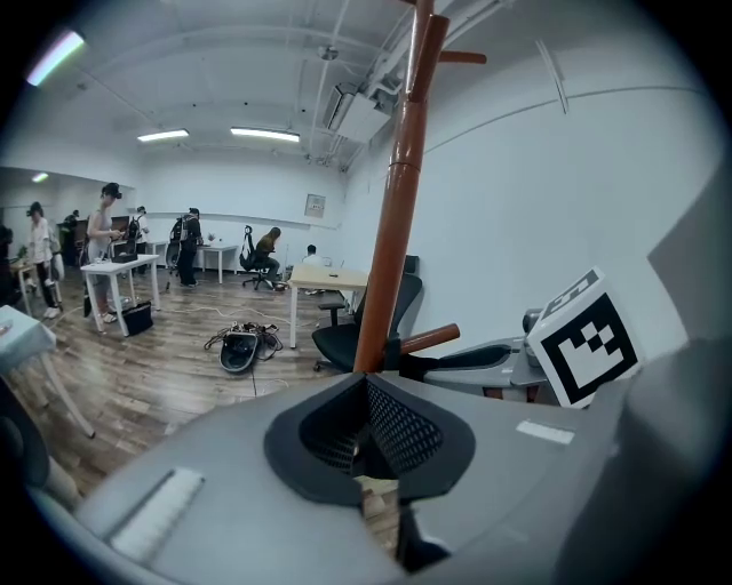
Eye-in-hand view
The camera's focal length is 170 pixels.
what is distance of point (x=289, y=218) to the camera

396.3 centimetres

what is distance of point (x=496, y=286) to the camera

80.9 centimetres

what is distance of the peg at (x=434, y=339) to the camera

17.2 centimetres

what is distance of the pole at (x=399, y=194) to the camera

14.2 centimetres

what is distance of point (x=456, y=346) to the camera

101.9 centimetres

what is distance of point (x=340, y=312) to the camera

293.2 centimetres

